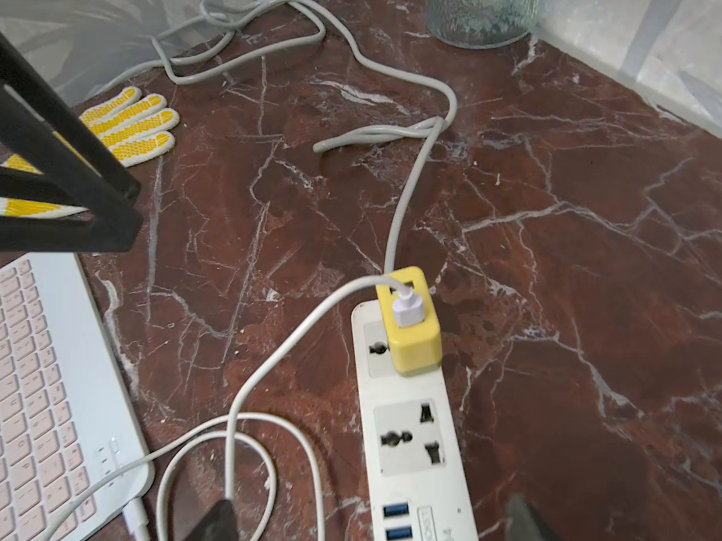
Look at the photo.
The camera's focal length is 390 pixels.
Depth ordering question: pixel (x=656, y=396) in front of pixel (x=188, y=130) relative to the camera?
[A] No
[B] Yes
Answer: B
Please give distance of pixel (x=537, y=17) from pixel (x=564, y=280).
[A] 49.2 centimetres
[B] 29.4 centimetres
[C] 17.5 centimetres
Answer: B
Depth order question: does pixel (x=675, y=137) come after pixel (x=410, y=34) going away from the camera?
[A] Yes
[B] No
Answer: B
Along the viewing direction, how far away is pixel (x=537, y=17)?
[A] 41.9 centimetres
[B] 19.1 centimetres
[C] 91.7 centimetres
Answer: A
